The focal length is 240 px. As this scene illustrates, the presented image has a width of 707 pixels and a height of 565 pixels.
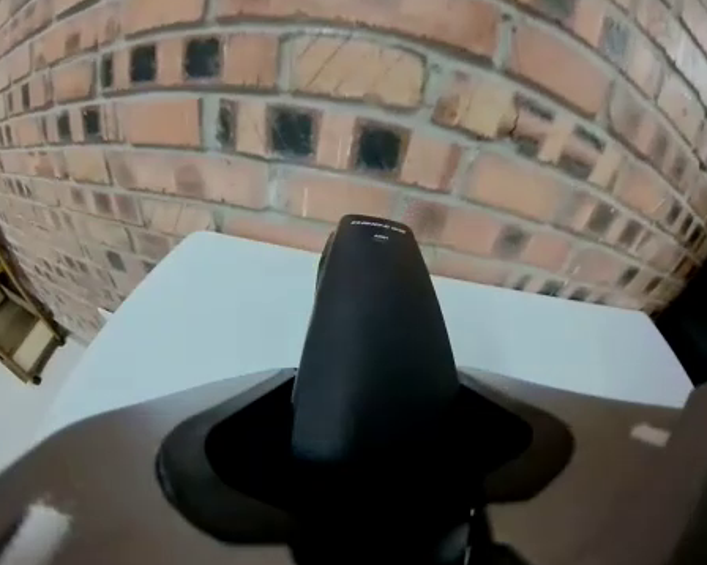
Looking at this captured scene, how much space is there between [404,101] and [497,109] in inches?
6.51

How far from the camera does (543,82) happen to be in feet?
0.828

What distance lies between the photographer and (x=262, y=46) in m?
0.283

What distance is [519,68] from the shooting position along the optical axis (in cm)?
24.9

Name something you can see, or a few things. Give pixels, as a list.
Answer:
- telephone (371, 335)

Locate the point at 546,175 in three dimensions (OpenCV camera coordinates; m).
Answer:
(0.382, -0.204, 0.359)

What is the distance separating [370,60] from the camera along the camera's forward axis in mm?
289

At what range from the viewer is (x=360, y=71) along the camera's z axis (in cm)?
30.4

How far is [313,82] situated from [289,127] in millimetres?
91

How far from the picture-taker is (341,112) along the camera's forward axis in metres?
0.353

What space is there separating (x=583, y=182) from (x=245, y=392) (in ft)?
2.074

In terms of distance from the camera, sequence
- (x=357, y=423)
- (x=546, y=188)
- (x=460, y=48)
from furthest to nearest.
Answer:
(x=546, y=188) → (x=460, y=48) → (x=357, y=423)

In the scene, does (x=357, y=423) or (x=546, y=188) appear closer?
(x=357, y=423)

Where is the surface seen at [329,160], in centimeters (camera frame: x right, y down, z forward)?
(-4.8, -22.9, 41.1)

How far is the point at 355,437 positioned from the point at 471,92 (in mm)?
471

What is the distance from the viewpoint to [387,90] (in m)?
0.319

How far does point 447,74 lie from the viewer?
0.937 feet

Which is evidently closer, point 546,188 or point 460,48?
point 460,48
